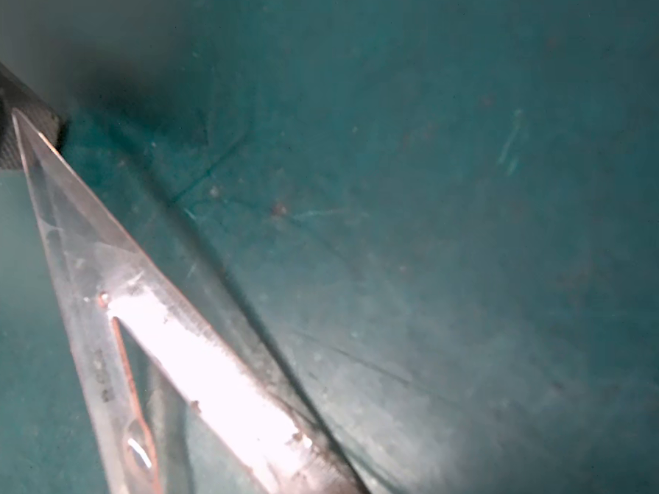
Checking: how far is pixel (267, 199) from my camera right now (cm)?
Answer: 11.1 cm
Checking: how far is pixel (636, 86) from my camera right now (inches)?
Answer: 3.5 in
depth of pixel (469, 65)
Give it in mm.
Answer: 99 mm
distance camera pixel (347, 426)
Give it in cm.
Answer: 9.6 cm
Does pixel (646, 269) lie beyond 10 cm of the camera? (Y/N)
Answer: N
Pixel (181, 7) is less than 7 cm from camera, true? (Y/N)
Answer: N
